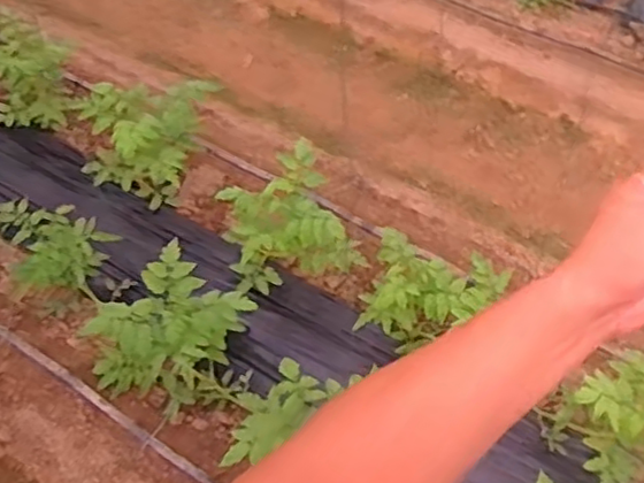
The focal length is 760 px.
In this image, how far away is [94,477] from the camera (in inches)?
58.41

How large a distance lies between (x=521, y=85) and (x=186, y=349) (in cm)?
129.9

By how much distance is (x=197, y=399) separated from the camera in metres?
1.56

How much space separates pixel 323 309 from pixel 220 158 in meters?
0.49

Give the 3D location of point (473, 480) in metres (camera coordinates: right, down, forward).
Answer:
(0.303, 0.479, 1.515)

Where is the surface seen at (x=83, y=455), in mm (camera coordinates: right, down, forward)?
(-471, 424, 1500)

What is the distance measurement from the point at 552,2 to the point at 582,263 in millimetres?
2151

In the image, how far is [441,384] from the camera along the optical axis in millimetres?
437

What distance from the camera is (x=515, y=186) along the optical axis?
209.5 cm

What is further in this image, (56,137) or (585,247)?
(56,137)

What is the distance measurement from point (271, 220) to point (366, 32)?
3.323 ft

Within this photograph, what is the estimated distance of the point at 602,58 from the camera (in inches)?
87.17

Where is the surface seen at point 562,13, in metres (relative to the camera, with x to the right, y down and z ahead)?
(0.769, -0.728, 2.404)

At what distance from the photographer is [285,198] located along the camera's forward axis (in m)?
1.59

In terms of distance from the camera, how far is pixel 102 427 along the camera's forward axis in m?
1.53

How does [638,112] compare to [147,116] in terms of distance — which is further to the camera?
[638,112]

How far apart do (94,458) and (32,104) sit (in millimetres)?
1015

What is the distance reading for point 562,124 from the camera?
2141mm

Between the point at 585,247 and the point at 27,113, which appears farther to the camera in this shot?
the point at 27,113

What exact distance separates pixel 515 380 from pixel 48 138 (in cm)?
190.6

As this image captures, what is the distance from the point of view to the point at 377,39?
7.742 feet

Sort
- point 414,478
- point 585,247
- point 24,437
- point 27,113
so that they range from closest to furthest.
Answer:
1. point 414,478
2. point 585,247
3. point 24,437
4. point 27,113

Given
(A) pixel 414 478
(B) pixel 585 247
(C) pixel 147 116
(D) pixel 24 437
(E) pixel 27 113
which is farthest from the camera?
(E) pixel 27 113
